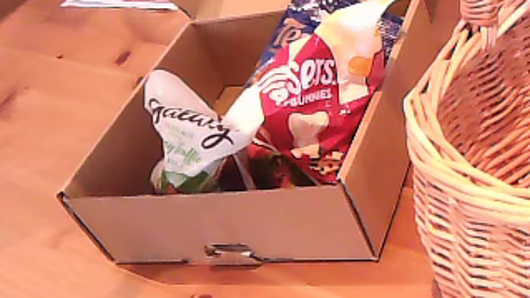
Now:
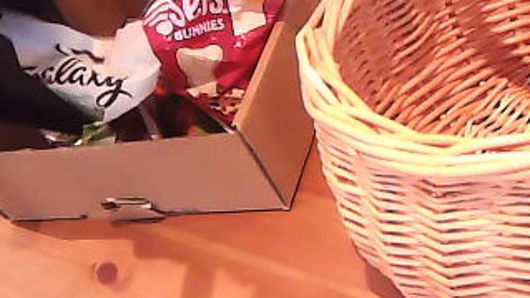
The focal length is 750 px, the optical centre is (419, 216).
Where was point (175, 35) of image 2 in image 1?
[290, 102]
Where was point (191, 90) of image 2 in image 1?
[295, 151]
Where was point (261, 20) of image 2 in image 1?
[364, 92]
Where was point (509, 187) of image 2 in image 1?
out of view
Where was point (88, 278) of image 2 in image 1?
out of view
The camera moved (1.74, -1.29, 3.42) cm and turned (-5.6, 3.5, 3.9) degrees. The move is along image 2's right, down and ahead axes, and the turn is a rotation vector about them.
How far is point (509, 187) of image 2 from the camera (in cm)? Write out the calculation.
Match in image 1: out of view, so can't triangulate
Depth ≈ 24.3 cm
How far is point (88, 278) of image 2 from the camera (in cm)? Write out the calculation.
Match in image 1: out of view, so can't triangulate
Depth ≈ 42.6 cm
